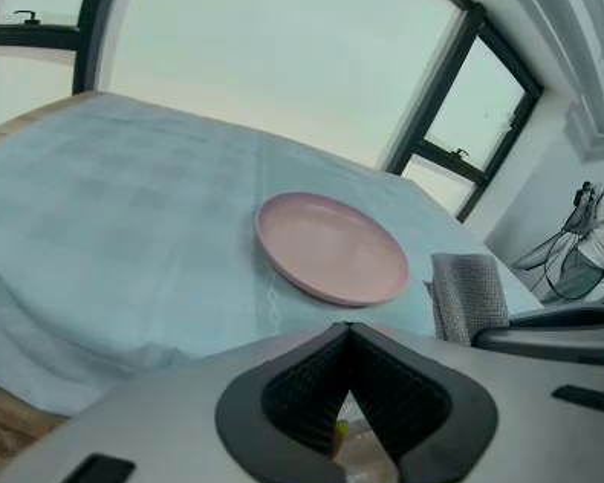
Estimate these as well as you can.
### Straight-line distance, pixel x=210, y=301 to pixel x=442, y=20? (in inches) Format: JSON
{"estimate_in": 57.7}

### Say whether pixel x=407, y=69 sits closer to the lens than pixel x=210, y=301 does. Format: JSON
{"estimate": false}

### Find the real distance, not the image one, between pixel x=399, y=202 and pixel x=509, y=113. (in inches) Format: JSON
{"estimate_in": 53.2}

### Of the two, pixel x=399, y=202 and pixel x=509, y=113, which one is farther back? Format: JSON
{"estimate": "pixel x=509, y=113"}

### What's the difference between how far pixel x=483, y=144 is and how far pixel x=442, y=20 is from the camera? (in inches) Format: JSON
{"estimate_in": 18.1}

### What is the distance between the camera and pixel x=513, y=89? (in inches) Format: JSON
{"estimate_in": 35.5}

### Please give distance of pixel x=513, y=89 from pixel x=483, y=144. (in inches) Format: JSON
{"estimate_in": 17.2}

